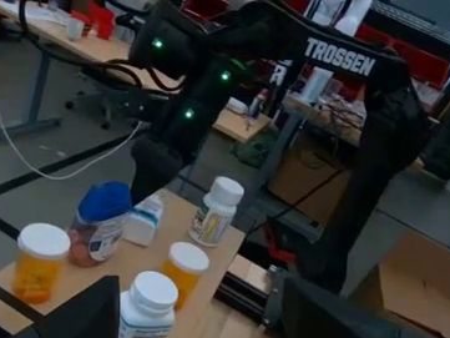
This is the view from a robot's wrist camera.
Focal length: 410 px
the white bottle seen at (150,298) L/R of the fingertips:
left
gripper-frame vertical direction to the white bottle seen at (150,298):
down
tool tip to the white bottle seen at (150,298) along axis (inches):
7.5
